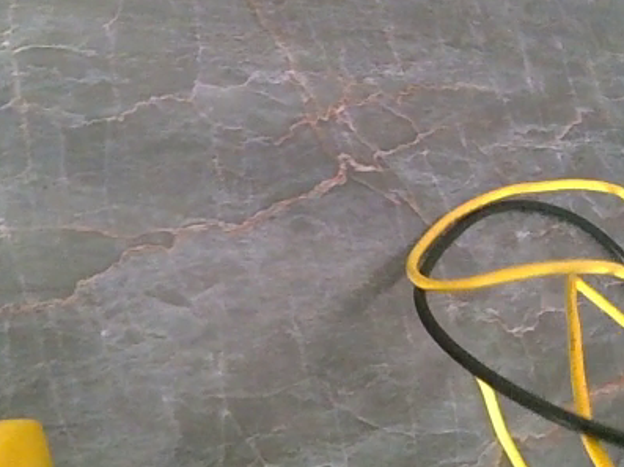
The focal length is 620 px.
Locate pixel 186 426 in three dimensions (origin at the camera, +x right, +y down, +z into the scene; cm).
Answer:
(-2.9, 4.5, 14.4)

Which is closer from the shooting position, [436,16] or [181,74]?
[181,74]

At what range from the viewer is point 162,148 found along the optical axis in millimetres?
156

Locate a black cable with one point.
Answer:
(497,381)

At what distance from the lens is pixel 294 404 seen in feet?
0.51

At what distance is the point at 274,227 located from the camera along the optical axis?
164mm

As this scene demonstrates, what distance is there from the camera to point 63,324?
138 millimetres

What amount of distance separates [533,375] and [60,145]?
0.490ft

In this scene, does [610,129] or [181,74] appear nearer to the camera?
[181,74]

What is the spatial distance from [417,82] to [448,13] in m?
0.03

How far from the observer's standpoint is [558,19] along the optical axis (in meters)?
0.23

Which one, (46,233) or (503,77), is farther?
(503,77)

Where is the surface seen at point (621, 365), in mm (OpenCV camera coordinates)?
(105, 45, 206)

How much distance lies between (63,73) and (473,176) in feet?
0.40

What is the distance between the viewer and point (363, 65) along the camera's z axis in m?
0.19

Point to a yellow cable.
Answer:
(535, 194)

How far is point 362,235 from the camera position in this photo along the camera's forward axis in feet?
0.57

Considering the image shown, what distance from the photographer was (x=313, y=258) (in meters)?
0.17

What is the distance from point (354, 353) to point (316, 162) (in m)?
0.05
